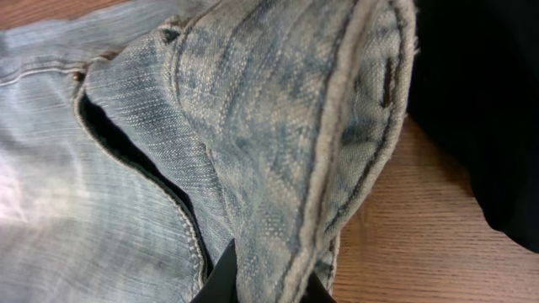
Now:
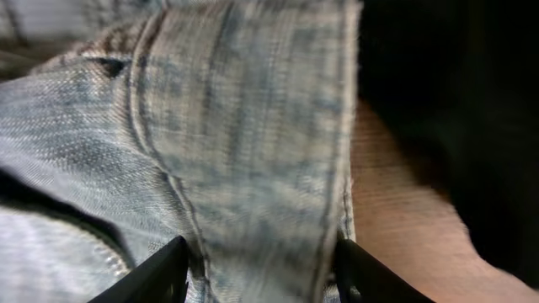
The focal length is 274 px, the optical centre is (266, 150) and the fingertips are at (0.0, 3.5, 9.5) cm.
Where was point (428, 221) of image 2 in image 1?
[455, 209]
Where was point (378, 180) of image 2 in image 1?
[419, 175]
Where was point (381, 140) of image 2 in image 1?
[422, 146]
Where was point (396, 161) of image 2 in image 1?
[432, 162]
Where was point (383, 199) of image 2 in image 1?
[422, 190]
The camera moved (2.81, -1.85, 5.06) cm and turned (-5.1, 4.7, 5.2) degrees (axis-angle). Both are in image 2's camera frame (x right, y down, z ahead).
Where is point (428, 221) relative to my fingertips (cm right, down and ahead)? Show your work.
Match in image 1: (455, 209)
Lens distortion: small
With the camera's turn undone = (455, 209) rotated by (5.1, -4.7, -5.2) degrees = (425, 166)
Shift in y = 166 - 221 = -55 px
Pixels from centre = 166 - 150 = 16 px
Depth = (focal length * move down - pixels from centre * move ahead) / shift = (274 * (-1.85) - 16 * 5.06) / (-55) = (-506.9 - 80.96) / (-55) = -587.86 / (-55) = 10.7 cm
Right of the camera = (x - centre x) * depth / focal length = (428 - 266) * 10.7 / 274 = 6.3 cm
Down from the camera = (y - centre y) * depth / focal length = (221 - 150) * 10.7 / 274 = 2.8 cm
Offset = (right, down, depth) - fingertips = (6.3, 2.8, 10.7) - (0.0, 3.5, 9.5) = (6.3, -0.7, 1.2) cm
Between the fingers? no
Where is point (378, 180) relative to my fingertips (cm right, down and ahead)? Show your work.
Match in image 1: (419, 175)
Lens distortion: small
With the camera's turn undone = (419, 175) rotated by (5.1, -4.7, -5.2) degrees = (391, 138)
Shift in y = 138 - 180 = -42 px
Pixels from centre = 138 - 150 = -12 px
Depth = (focal length * move down - pixels from centre * move ahead) / shift = (274 * (-1.85) - (-12) * 5.06) / (-42) = (-506.9 - (-60.72)) / (-42) = -446.18 / (-42) = 10.6 cm
Right of the camera = (x - centre x) * depth / focal length = (378 - 266) * 10.6 / 274 = 4.3 cm
Down from the camera = (y - centre y) * depth / focal length = (180 - 150) * 10.6 / 274 = 1.2 cm
Offset = (right, down, depth) - fingertips = (4.3, 1.2, 10.6) - (0.0, 3.5, 9.5) = (4.3, -2.3, 1.1) cm
Between the fingers? no
